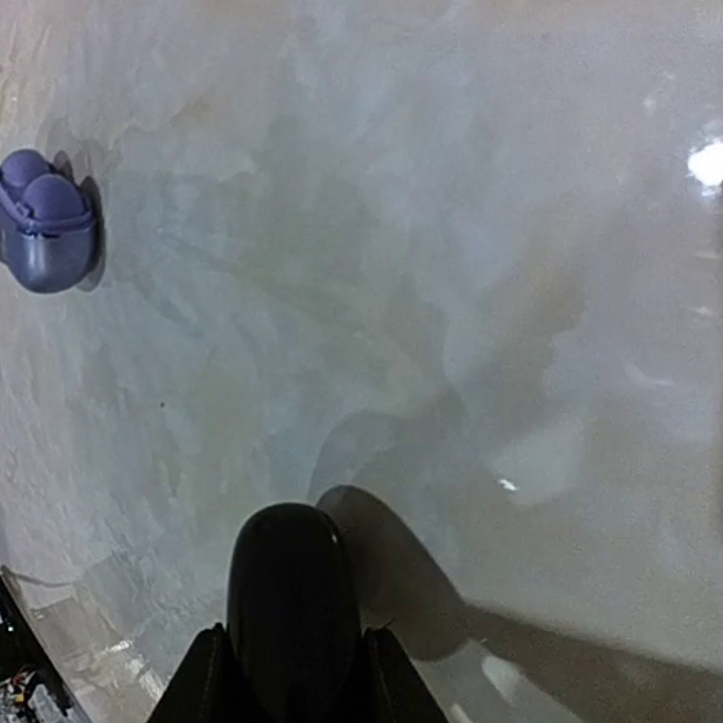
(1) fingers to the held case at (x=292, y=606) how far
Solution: 0.7in
